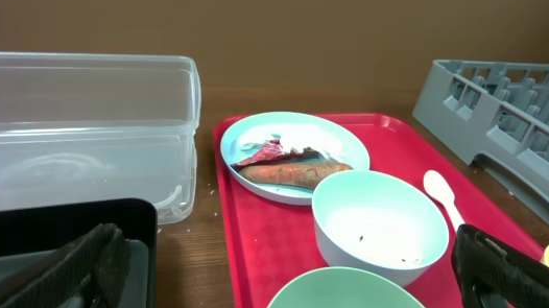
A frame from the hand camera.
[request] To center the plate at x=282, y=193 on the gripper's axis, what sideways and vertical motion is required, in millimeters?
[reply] Left by 9 mm, then down by 160 mm.
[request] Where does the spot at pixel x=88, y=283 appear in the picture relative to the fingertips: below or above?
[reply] Below.
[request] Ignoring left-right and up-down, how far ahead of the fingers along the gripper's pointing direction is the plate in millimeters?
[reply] Roughly 227 mm.
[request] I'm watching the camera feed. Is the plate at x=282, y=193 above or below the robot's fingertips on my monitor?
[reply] Above.
